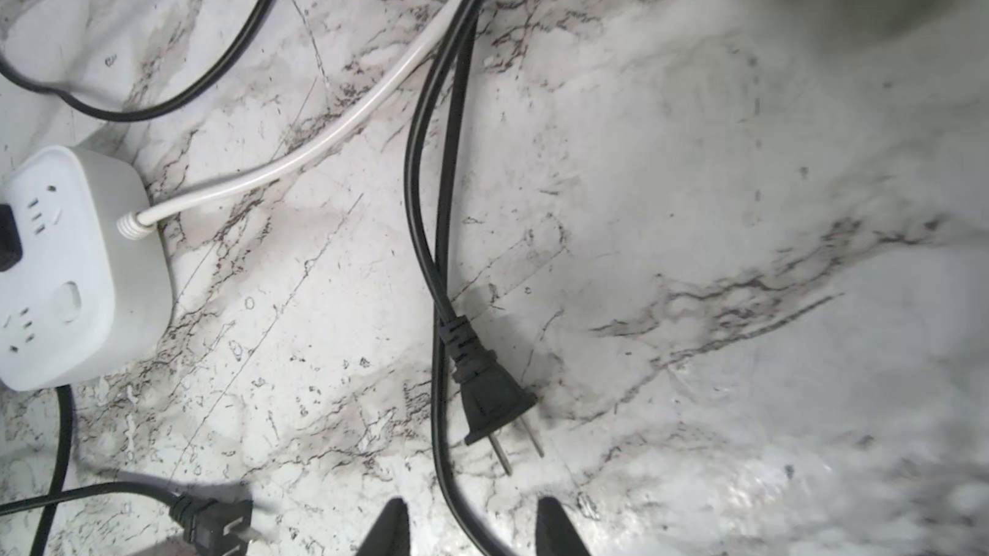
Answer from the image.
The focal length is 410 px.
If the robot must leave behind whichever item appears nearer the bottom of the photo, which of the white power strip at <75, 312> or the black plug at <214, 522> does it take?
the white power strip

Turn this picture through a full turn: is the white power strip at <75, 312> then on the right or left of it?
left

